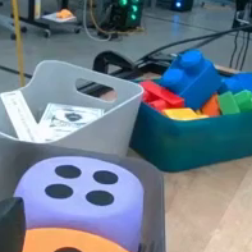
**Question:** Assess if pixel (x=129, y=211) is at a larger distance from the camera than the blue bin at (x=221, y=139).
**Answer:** No

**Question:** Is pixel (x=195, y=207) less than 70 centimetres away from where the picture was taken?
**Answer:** Yes

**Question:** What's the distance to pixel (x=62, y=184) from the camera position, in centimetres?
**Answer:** Close to 25.5 centimetres.

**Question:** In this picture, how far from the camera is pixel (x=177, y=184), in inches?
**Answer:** Maybe 17.2 inches.

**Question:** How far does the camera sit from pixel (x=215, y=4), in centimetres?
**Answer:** About 572.0 centimetres from the camera.

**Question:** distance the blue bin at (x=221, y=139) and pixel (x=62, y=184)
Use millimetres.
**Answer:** Straight line: 261 millimetres.

